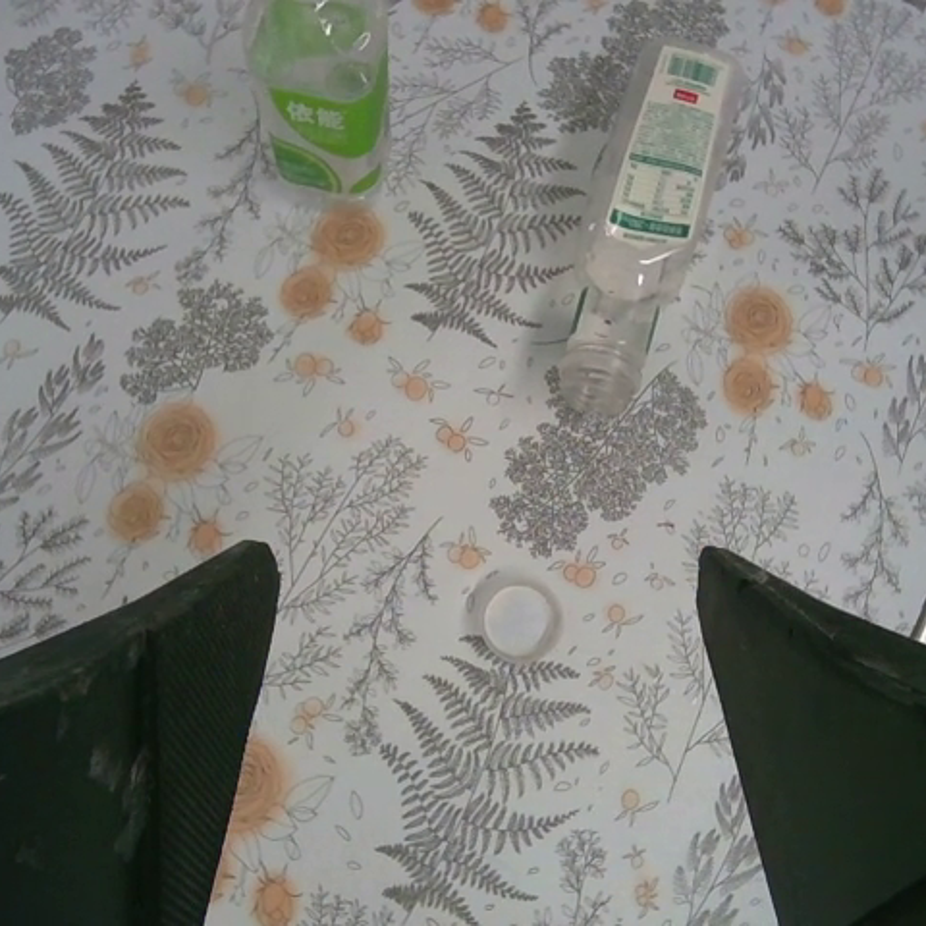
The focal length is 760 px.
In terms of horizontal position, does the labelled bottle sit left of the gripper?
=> no
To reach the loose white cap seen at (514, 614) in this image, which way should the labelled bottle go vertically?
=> down
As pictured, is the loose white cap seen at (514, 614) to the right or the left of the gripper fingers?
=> right
